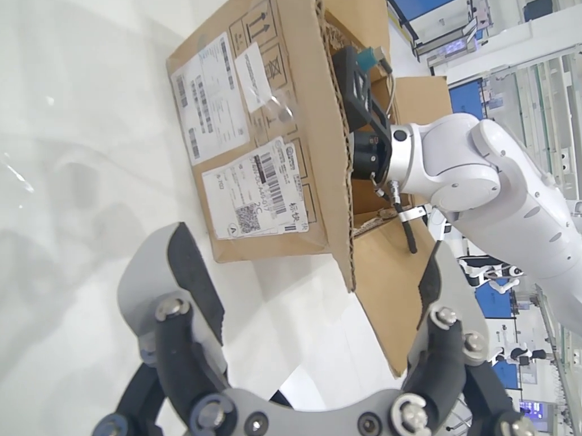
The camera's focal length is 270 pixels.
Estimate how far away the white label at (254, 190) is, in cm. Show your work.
Real size ≈ 7.7 cm
Edges: (247, 154), (263, 235)
Apparent size = √((263 - 247)² + (235 - 154)²) = 83 px
Depth = focal length × real size / apparent size = 270 × 7.7 / 83 = 25.0 cm
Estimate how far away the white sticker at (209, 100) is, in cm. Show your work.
Real size ≈ 9.7 cm
Edges: (198, 53), (221, 153)
Apparent size = √((221 - 198)² + (153 - 53)²) = 103 px
Depth = focal length × real size / apparent size = 270 × 9.7 / 103 = 25.4 cm
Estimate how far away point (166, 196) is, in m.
0.276
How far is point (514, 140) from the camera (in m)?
0.281
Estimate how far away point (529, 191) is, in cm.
26.6
